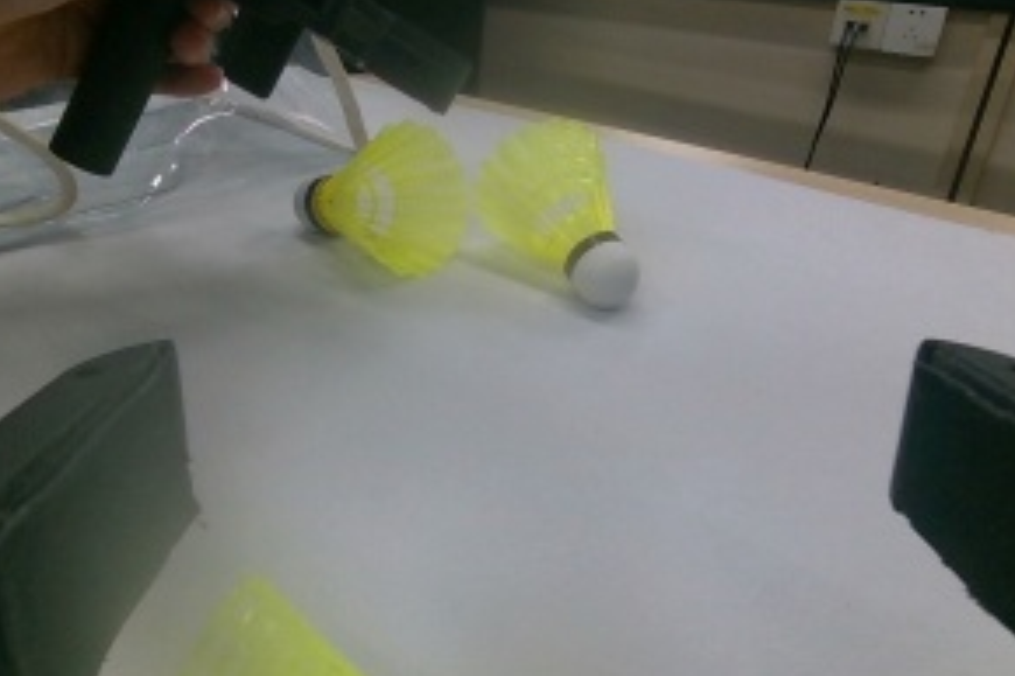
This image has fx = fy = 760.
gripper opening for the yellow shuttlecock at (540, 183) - 1.9 inches.
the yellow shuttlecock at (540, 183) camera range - 12.5 inches.
